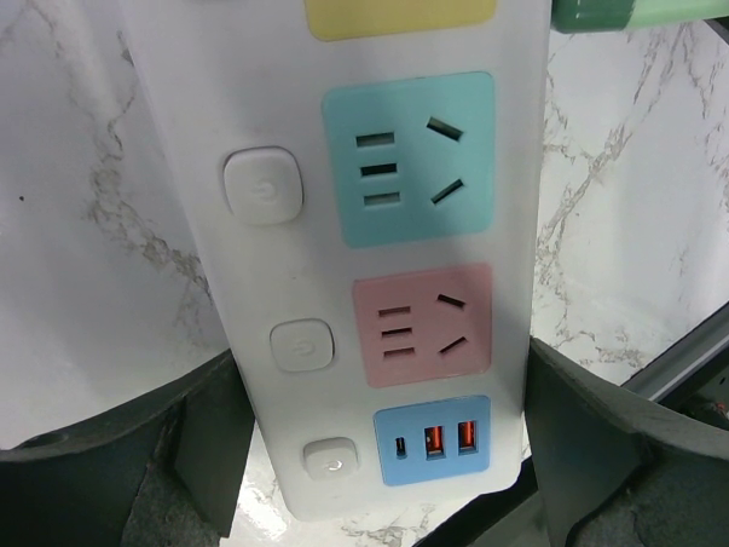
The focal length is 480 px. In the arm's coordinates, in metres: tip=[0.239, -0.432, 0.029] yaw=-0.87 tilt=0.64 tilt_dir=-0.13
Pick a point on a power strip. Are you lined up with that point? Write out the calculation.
Power strip: at (353, 142)
Where the gripper would land if lowered straight down: (388, 351)
Gap right in the image ≈ -0.019 m
Gap up in the image ≈ 0.069 m
Image right, in the arm's axes = (cos(yaw), sin(yaw)) = (cos(-0.87), sin(-0.87)) = (0.645, -0.764)
Image up, in the arm's axes = (-sin(yaw), cos(yaw)) = (0.764, 0.645)
Move = gap right × image right + gap up × image up = -0.019 × (0.645, -0.764) + 0.069 × (0.764, 0.645) = (0.040, 0.059) m
Target = tip + move = (0.239, -0.432) + (0.040, 0.059) = (0.279, -0.373) m
Length of the move = √(0.040² + 0.059²) = 0.071 m
Lined up (within 0.02 m)? 0.071 ≥ 0.02, so no
